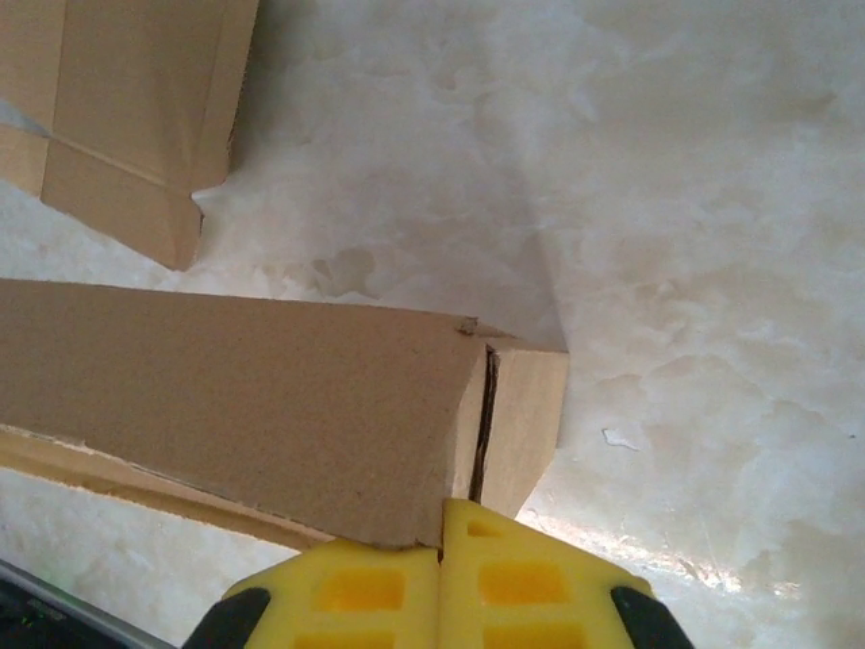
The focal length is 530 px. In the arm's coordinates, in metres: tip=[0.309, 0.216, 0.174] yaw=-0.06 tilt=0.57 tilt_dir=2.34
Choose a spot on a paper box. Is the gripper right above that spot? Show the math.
Paper box: at (242, 391)
Going straight down, the gripper lands at: (587, 380)
Offset right in the picture ≈ -0.034 m
Offset up in the picture ≈ 0.024 m (measured parallel to the ground, though from here the point appears below the landing spot)
Picture right, in the arm's axes = (cos(yaw), sin(yaw)) = (cos(-0.06), sin(-0.06)) = (0.998, -0.060)
Picture up, in the arm's axes = (-sin(yaw), cos(yaw)) = (0.060, 0.998)
Move = offset right * picture right + offset up * picture up = -0.034 * (0.998, -0.060) + 0.024 * (0.060, 0.998) = (-0.032, 0.026) m
New position = tip + move = (0.309, 0.216) + (-0.032, 0.026) = (0.277, 0.242) m
Length of the move = sqrt((-0.032)^2 + 0.026^2) = 0.041 m
Lined up (within 0.02 m)? 0.041 >= 0.02, so no
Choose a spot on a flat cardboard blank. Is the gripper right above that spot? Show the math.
Flat cardboard blank: at (122, 108)
Going straight down, the gripper lands at: (587, 380)
Offset right in the picture ≈ -0.296 m
Offset up in the picture ≈ 0.163 m
Picture right, in the arm's axes = (cos(yaw), sin(yaw)) = (cos(-0.06), sin(-0.06)) = (0.998, -0.060)
Picture up, in the arm's axes = (-sin(yaw), cos(yaw)) = (0.060, 0.998)
Move = offset right * picture right + offset up * picture up = -0.296 * (0.998, -0.060) + 0.163 * (0.060, 0.998) = (-0.286, 0.180) m
New position = tip + move = (0.309, 0.216) + (-0.286, 0.180) = (0.023, 0.396) m
Length of the move = sqrt((-0.286)^2 + 0.180^2) = 0.338 m
Lined up (within 0.02 m)? 0.338 >= 0.02, so no
